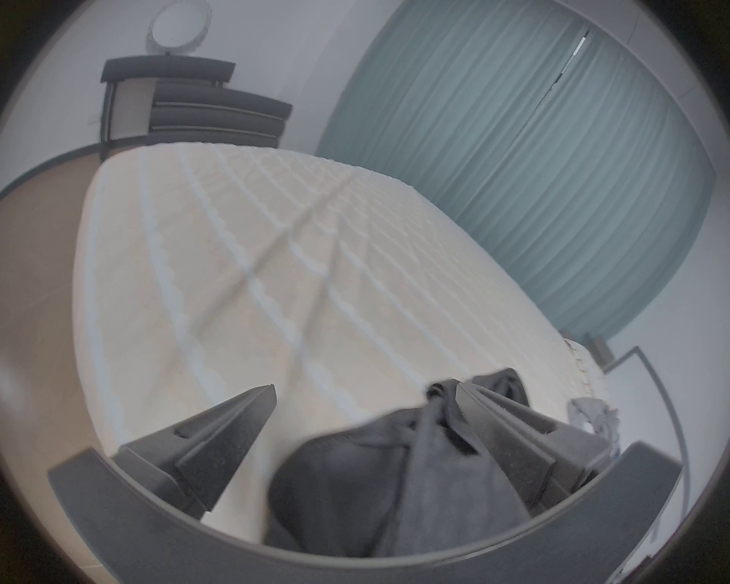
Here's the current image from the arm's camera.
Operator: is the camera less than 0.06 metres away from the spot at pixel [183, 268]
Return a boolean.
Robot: False
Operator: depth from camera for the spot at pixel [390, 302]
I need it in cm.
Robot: 26.3 centimetres.
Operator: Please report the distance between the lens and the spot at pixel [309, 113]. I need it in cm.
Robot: 149.7 centimetres.
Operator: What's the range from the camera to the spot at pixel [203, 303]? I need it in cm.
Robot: 13.5 centimetres.
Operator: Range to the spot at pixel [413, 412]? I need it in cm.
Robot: 16.1 centimetres.
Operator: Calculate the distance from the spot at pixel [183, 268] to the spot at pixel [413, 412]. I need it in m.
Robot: 0.249 metres.
